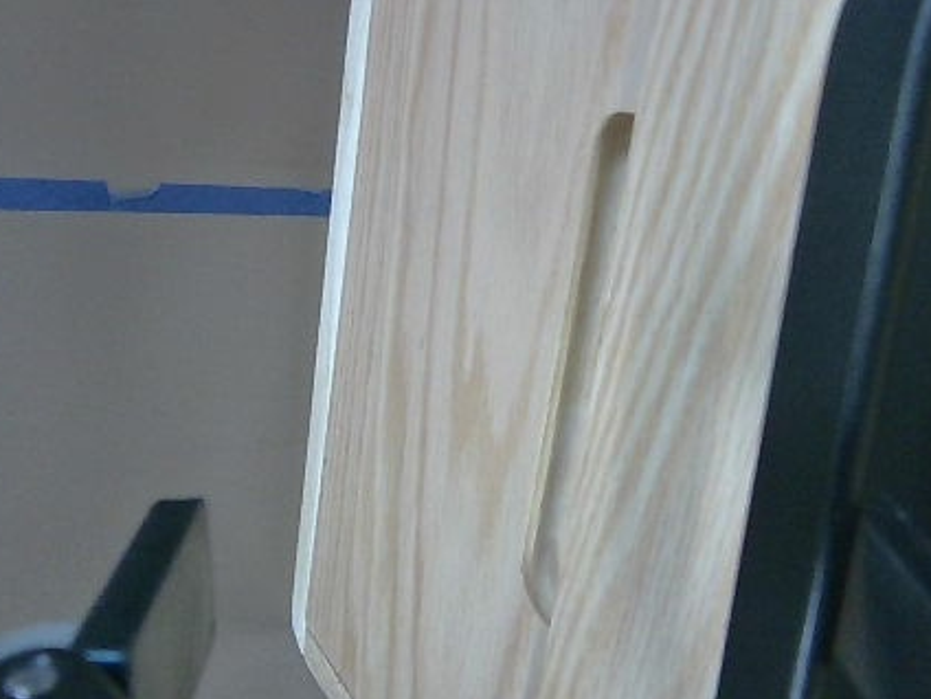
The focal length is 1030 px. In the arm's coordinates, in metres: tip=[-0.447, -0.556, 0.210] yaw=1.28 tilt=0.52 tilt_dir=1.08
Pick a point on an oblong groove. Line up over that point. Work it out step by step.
Oblong groove: at (578, 370)
Spot straight below the gripper: (176, 228)
Error right in the picture ≈ 0.056 m
Error up in the picture ≈ -0.008 m
Picture right, in the arm's axes = (cos(yaw), sin(yaw)) = (cos(1.28), sin(1.28)) = (0.287, 0.958)
Picture up, in the arm's axes = (-sin(yaw), cos(yaw)) = (-0.958, 0.287)
Move = error right * picture right + error up * picture up = 0.056 * (0.287, 0.958) + (-0.008) * (-0.958, 0.287) = (0.024, 0.051) m
Target = tip + move = (-0.447, -0.556) + (0.024, 0.051) = (-0.423, -0.505) m
Distance to move = sqrt(0.024^2 + 0.051^2) = 0.056 m
Lined up to begin with (within 0.02 m)? 0.056 >= 0.02, so no
